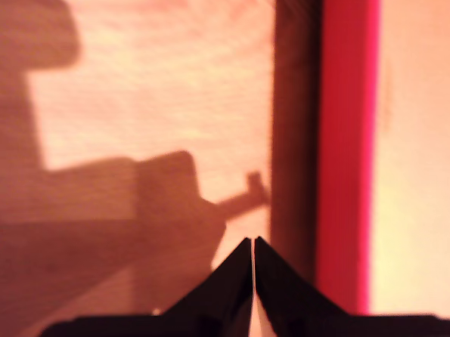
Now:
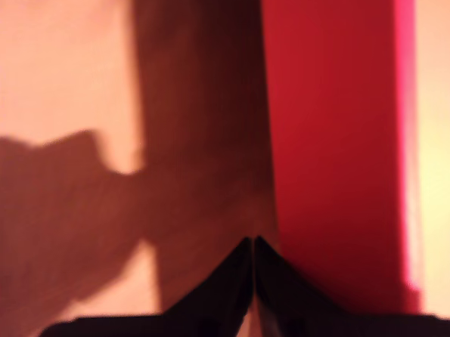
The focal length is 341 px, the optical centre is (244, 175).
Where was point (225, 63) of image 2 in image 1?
hidden
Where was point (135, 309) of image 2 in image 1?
hidden
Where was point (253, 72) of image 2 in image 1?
hidden
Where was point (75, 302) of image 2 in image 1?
hidden
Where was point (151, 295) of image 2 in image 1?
hidden
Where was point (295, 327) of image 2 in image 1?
on the gripper
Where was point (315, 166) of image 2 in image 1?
moved
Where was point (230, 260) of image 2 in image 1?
on the gripper
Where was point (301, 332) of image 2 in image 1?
on the gripper
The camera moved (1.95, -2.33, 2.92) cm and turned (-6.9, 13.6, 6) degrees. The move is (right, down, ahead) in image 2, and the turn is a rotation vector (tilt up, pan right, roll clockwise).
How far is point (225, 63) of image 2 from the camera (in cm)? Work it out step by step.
Match in image 1: hidden, so can't triangulate
Depth by eye: about 19.2 cm
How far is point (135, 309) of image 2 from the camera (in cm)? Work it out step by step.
Match in image 1: hidden, so can't triangulate
Depth by eye: about 15.3 cm
